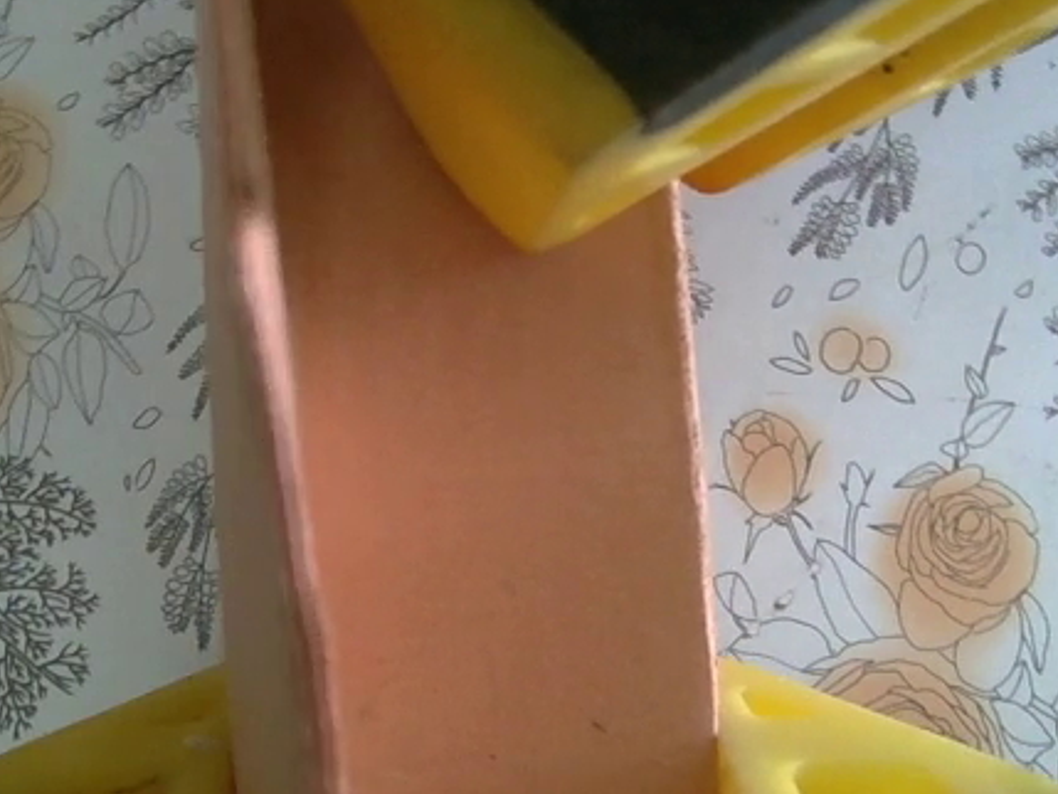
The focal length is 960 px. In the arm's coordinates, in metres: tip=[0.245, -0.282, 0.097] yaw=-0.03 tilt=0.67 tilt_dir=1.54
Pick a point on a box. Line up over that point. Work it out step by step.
Box: pixel (464, 462)
Spot straight below the gripper: (488, 713)
Offset right in the image ≈ -0.001 m
Offset up in the image ≈ 0.021 m
Image right, in the arm's axes = (cos(yaw), sin(yaw)) = (cos(-0.03), sin(-0.03)) = (1.000, -0.030)
Image up, in the arm's axes = (-sin(yaw), cos(yaw)) = (0.030, 1.000)
Move = offset right * image right + offset up * image up = -0.001 * (1.000, -0.030) + 0.021 * (0.030, 1.000) = (0.000, 0.021) m
Goal = tip + move = (0.245, -0.282) + (0.000, 0.021) = (0.245, -0.261) m
Length of the move = sqrt(0.000^2 + 0.021^2) = 0.021 m
Lined up before moving (within 0.02 m)? 0.021 >= 0.02, so no
